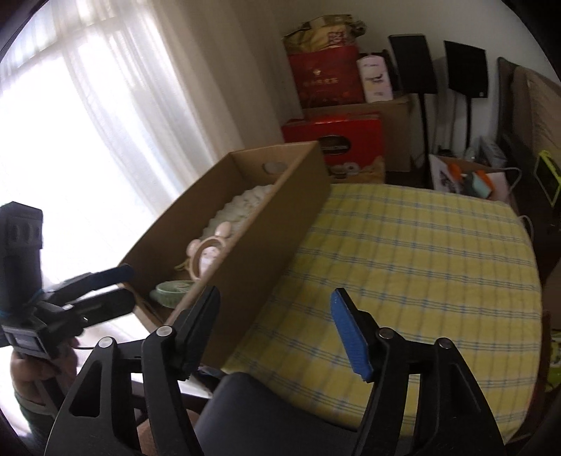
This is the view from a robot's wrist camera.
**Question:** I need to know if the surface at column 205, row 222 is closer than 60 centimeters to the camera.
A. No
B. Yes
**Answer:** B.

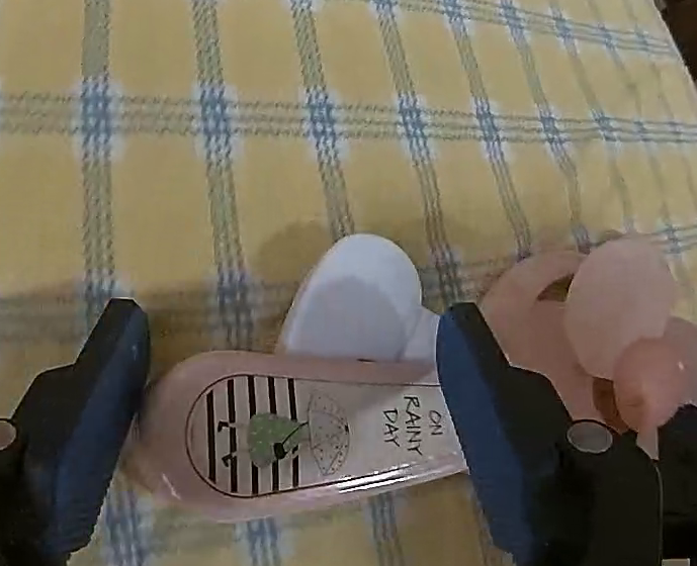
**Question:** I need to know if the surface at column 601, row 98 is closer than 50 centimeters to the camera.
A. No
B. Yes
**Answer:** B.

